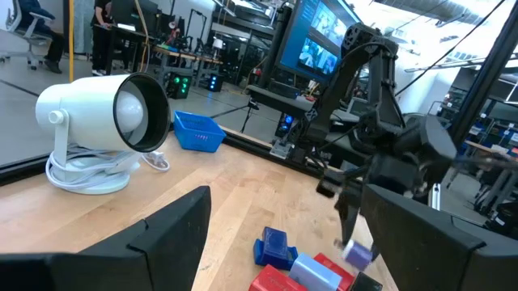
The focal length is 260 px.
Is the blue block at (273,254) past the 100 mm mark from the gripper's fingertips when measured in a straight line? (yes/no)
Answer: yes
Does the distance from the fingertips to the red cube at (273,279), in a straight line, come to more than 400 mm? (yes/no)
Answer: no
